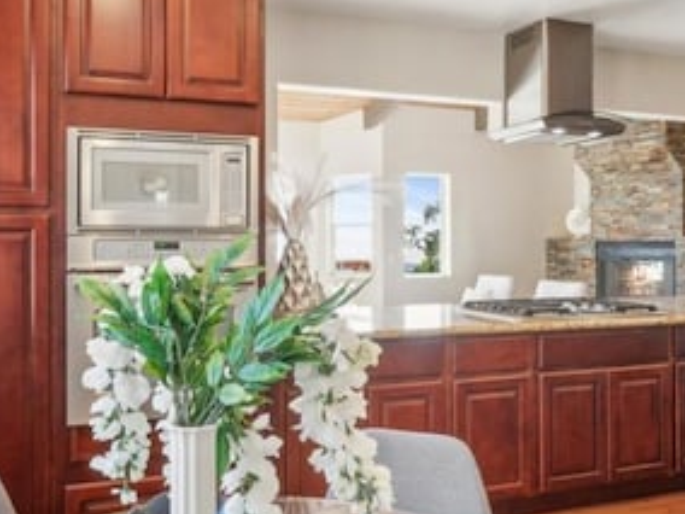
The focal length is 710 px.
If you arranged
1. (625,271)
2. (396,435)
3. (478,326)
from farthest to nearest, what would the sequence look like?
(625,271) → (478,326) → (396,435)

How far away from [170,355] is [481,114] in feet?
24.5

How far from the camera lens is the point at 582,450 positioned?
356 centimetres

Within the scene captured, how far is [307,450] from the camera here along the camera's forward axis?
117 inches

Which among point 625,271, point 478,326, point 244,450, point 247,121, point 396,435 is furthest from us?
point 625,271

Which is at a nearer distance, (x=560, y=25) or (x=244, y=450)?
(x=244, y=450)

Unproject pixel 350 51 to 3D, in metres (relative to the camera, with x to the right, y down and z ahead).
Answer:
(0.03, -1.10, 3.80)

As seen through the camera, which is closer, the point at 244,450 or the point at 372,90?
the point at 244,450

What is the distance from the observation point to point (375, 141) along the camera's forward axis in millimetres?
8127

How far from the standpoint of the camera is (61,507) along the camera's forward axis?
2.45 meters

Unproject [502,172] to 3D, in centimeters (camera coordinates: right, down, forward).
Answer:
(185, -100, 853)

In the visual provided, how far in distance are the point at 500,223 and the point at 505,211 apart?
6.3 inches

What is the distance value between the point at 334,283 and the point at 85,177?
1.69 meters

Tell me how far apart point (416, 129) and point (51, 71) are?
611cm

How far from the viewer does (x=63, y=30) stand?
7.99 feet

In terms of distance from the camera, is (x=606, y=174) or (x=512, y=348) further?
(x=606, y=174)

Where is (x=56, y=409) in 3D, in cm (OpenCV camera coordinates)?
(-101, 53, 243)

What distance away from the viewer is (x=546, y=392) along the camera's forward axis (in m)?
3.48

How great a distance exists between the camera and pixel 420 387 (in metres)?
3.20

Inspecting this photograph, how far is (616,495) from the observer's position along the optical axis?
370cm

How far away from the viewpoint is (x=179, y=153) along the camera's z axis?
103 inches

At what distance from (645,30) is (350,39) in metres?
1.69

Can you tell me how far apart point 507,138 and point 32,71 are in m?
2.66
